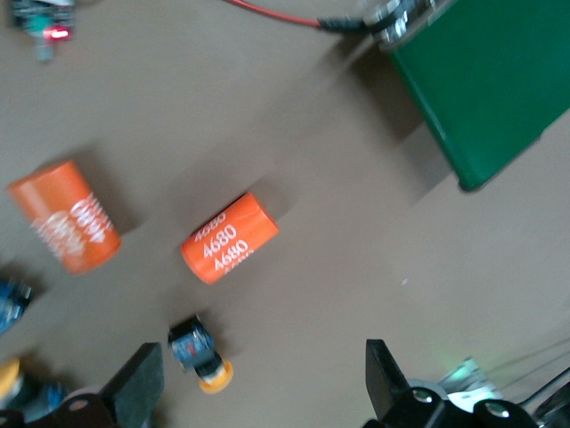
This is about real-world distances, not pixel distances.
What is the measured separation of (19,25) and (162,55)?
93 millimetres

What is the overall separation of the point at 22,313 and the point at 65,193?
127 mm

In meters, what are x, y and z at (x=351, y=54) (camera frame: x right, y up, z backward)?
(0.057, 0.145, -0.306)

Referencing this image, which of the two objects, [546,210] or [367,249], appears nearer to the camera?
[367,249]

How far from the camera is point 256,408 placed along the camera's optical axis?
441 mm

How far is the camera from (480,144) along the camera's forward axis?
29.6 cm

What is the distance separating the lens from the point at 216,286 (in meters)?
0.360

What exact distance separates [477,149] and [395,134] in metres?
0.079

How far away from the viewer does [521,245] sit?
458 mm

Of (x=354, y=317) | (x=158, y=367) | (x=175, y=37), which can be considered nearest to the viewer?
(x=158, y=367)

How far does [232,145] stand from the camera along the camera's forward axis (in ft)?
1.014

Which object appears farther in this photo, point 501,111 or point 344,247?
point 344,247

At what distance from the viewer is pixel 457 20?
0.249m

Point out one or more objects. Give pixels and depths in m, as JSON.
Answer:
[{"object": "yellow-capped button", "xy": [202, 355], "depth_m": 0.354}]

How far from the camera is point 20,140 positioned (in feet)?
0.871

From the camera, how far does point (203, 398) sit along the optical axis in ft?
1.349

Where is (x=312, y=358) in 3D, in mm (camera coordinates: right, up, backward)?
(31, -177, -433)

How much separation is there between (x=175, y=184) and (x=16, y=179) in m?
0.123
